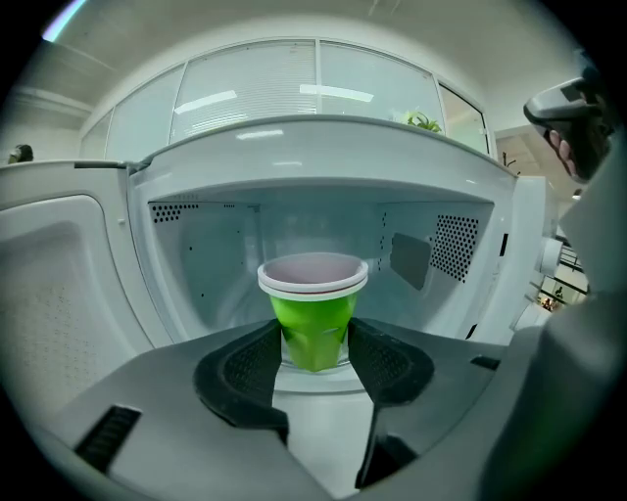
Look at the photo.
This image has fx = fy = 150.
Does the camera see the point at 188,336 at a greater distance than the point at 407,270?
No.
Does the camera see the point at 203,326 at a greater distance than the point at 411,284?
No.
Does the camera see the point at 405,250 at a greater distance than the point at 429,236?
Yes.
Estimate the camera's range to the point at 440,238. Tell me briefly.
Roughly 0.141 metres from the viewpoint.
